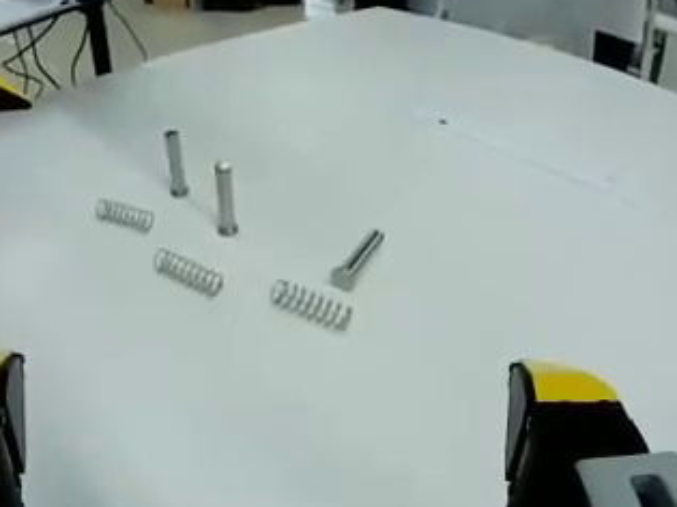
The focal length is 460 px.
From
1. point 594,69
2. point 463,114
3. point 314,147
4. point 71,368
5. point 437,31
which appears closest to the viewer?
point 71,368

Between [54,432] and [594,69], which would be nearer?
[54,432]

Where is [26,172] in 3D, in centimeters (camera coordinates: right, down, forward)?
(-31.8, -7.3, 38.4)

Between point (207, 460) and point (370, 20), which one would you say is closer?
point (207, 460)

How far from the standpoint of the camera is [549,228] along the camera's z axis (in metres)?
0.37

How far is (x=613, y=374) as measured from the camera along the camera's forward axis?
0.837 feet

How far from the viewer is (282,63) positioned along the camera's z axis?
26.67 inches

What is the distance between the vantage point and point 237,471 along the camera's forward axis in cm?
20.3

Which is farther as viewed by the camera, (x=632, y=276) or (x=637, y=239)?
(x=637, y=239)

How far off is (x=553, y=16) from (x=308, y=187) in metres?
1.12

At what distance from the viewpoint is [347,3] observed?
470.6 centimetres

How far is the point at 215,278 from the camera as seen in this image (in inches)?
11.62

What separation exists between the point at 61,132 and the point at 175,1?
515.2 centimetres

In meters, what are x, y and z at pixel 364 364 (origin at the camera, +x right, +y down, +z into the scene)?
(0.016, 0.065, 0.262)

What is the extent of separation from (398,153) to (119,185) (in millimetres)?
279

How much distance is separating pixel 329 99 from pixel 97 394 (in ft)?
1.51

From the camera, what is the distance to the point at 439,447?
0.727 feet

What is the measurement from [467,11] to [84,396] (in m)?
1.28

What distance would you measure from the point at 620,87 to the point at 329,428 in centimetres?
85.6

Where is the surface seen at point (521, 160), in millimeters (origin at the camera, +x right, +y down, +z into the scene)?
(204, -94, 468)

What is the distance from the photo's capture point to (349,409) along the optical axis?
23.8 cm

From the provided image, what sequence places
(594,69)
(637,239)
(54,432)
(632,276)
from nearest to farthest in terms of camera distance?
(54,432) < (632,276) < (637,239) < (594,69)

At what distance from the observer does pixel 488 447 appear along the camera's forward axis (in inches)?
8.71
